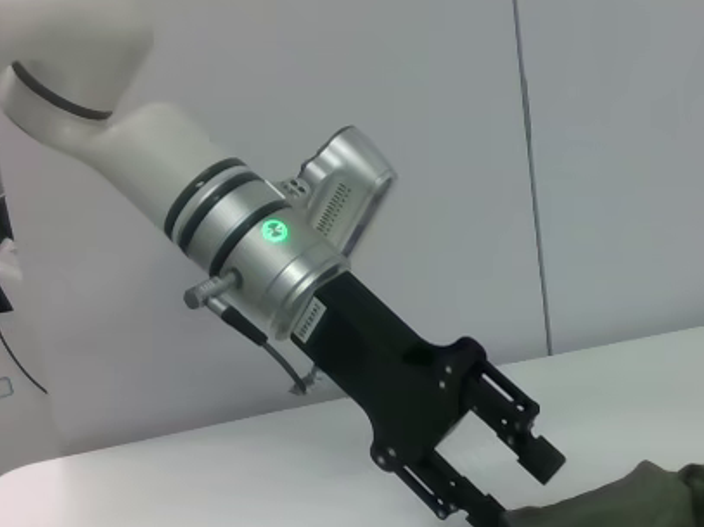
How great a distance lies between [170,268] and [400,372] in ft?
1.176

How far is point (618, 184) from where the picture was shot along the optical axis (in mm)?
898

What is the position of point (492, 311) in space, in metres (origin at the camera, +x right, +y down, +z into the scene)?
(0.121, 0.042, 0.896)

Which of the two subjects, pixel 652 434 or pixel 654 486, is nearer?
pixel 654 486

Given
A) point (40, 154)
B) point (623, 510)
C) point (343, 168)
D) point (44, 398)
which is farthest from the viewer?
point (44, 398)

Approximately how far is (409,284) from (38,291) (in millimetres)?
289

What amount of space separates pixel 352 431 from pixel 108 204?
253 mm

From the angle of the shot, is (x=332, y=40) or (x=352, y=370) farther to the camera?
(x=332, y=40)

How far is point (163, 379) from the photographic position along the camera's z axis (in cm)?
84.9

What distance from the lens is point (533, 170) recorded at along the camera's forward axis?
0.882 meters

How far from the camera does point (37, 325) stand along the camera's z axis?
826 millimetres

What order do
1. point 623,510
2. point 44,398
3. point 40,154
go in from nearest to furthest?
point 623,510, point 40,154, point 44,398

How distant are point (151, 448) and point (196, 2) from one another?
13.30 inches

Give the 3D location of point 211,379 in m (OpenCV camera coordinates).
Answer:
(-0.112, 0.094, 0.856)

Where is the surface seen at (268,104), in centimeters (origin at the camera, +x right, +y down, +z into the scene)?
(-6.4, -12.4, 83.0)

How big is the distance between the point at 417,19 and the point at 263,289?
0.375 m

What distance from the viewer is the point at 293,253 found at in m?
0.545

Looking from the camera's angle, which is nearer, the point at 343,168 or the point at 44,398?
the point at 343,168

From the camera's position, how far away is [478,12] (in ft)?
2.781

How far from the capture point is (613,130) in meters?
0.889

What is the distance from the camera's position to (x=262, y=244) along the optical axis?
54.7 centimetres

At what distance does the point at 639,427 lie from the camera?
2.263ft
